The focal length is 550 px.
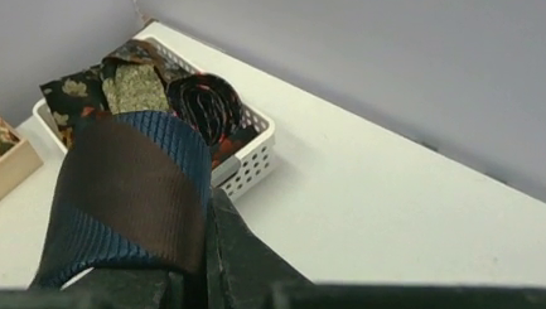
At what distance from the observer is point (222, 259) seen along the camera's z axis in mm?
94

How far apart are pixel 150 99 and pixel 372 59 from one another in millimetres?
283

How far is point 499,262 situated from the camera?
1.937ft

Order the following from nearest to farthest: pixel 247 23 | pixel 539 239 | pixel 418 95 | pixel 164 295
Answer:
pixel 164 295 → pixel 539 239 → pixel 418 95 → pixel 247 23

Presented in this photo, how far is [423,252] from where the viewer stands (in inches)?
23.98

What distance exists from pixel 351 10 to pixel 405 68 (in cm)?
9.0

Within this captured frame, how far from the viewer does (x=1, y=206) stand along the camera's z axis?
2.401 feet

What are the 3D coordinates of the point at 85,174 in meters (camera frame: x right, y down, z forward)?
(-0.037, 0.004, 0.103)

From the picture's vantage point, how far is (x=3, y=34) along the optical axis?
800mm

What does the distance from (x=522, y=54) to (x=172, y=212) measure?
0.505m

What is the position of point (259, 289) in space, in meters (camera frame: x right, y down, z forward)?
(-0.002, 0.019, 0.080)

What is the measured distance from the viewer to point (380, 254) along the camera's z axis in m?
0.614

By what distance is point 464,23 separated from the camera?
0.546m

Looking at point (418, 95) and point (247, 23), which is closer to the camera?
point (418, 95)

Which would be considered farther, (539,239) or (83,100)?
(83,100)

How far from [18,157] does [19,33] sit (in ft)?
0.721

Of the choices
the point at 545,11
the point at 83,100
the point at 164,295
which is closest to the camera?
the point at 164,295

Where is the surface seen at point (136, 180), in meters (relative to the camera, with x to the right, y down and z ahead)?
(-0.026, 0.005, 0.101)

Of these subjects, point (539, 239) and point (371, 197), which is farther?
point (371, 197)

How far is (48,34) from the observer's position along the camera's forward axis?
0.863 m

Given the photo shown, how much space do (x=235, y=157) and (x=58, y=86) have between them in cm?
27.8

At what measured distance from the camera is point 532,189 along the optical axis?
638 millimetres

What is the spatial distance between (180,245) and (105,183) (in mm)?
19
